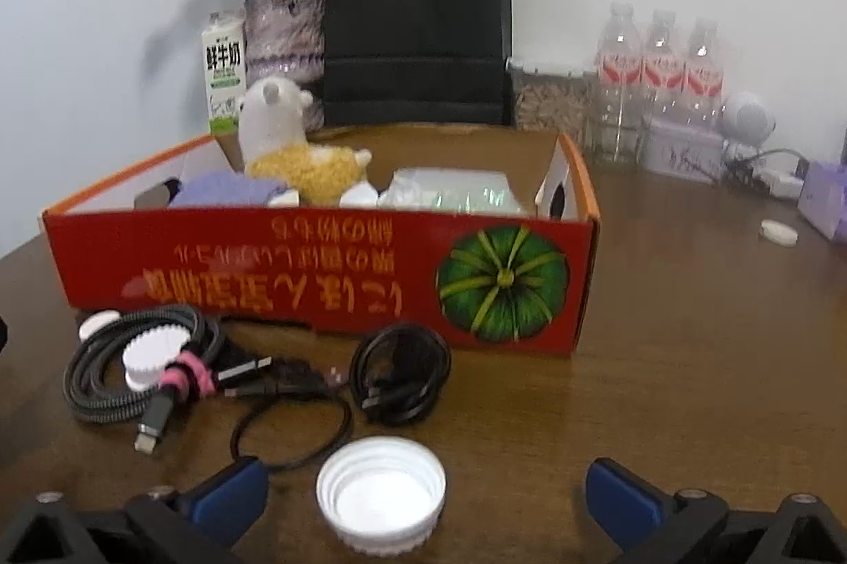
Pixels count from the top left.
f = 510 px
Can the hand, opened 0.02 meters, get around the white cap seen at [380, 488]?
no
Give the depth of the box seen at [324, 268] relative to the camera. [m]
0.238 meters
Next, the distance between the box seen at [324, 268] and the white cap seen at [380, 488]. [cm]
11.7 centimeters
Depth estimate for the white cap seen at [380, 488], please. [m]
0.162 meters
